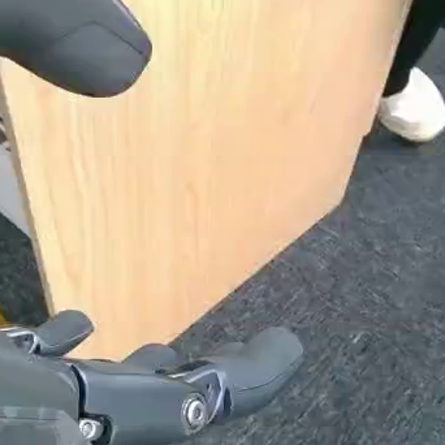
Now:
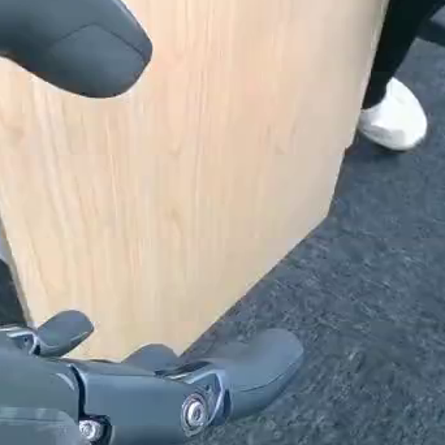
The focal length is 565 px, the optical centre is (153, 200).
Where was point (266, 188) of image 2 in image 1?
[281, 168]
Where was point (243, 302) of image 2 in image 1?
[253, 281]
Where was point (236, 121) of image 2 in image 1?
[255, 99]
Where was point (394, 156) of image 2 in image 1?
[413, 147]
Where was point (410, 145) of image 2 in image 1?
[429, 137]
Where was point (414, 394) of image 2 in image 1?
[415, 380]
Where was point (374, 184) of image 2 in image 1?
[390, 173]
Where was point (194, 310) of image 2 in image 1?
[204, 284]
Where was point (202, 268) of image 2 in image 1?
[214, 244]
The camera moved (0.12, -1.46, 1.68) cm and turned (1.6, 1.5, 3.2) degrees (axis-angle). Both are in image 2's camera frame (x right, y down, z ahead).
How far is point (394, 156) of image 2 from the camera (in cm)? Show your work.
Match in image 1: (413, 147)
Lens distortion: small
With the camera's turn undone = (413, 147) rotated by (-1.6, -1.5, -3.2) degrees = (392, 150)
Shift in y = 150 - 156 = -6 px, too small to triangulate
Depth by eye ≈ 120.0 cm
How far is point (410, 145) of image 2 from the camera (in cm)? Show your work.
Match in image 1: (429, 137)
Lens distortion: small
With the camera's turn undone = (429, 137) rotated by (-1.6, -1.5, -3.2) degrees = (407, 139)
Shift in y = 139 - 145 = -6 px, too small to triangulate
Depth by eye ≈ 110.7 cm
